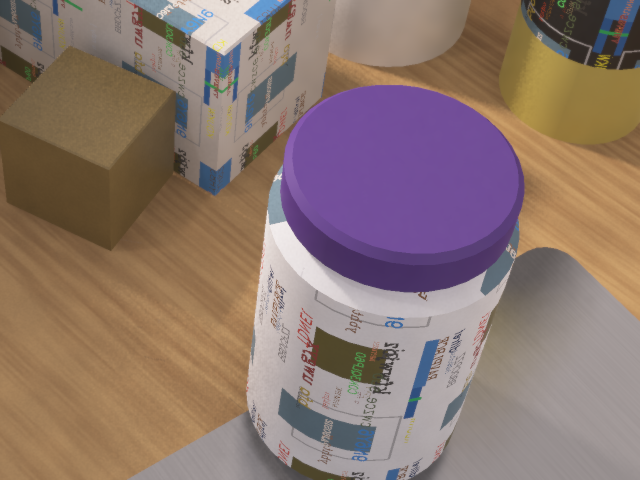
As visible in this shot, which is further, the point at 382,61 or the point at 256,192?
the point at 382,61

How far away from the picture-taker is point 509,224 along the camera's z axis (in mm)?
331

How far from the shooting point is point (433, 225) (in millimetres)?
326

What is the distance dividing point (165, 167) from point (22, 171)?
0.170 feet

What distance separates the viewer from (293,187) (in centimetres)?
33.0

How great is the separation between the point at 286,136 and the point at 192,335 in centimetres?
9.9

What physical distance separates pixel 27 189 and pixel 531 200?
0.604ft

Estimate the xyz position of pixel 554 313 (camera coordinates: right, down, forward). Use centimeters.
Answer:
(8.2, 2.6, 45.9)

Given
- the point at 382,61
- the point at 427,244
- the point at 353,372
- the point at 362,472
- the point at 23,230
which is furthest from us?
the point at 382,61

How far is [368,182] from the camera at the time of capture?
13.09 inches

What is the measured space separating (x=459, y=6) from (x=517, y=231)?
193mm

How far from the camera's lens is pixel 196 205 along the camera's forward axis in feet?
1.552

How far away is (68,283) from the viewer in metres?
0.445

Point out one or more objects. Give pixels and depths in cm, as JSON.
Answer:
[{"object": "jar", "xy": [379, 280], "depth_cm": 32.5}]

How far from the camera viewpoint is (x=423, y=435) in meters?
0.384

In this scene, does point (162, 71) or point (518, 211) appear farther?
point (162, 71)

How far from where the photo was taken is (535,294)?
463 millimetres

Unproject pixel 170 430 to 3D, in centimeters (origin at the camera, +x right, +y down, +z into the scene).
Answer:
(-4.7, 6.0, 41.3)
